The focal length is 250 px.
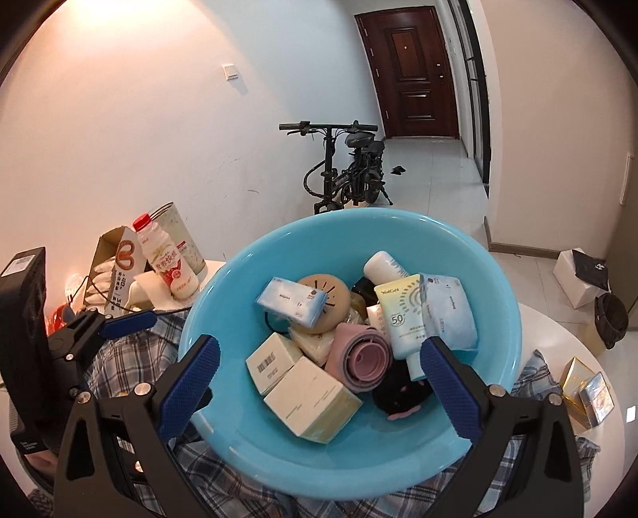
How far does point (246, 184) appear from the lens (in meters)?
1.18

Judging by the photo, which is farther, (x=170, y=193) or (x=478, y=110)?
(x=478, y=110)

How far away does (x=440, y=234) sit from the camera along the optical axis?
243 mm

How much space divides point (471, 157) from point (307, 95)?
2.09 metres

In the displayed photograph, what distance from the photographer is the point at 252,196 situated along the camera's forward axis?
1.23m

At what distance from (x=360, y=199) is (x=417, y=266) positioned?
57.63 inches

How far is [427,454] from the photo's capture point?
0.304 ft

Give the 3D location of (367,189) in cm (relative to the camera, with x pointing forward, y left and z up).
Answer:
(170.3, -36.1, 56.8)

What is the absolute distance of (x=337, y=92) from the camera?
1896mm

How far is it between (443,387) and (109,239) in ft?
2.32

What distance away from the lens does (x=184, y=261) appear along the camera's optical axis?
1.489ft

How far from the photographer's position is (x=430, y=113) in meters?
2.85

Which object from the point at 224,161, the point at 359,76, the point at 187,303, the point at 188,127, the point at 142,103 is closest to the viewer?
the point at 187,303

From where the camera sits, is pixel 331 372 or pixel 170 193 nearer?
pixel 331 372

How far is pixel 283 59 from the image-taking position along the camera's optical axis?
47.15 inches

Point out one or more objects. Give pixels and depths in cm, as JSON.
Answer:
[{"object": "wipes pack", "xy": [450, 309], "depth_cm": 18.8}, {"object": "basin", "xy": [502, 287], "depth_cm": 16.1}]

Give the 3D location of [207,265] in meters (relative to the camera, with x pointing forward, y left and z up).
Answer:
(0.538, 0.261, 0.003)

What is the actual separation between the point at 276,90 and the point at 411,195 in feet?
4.55
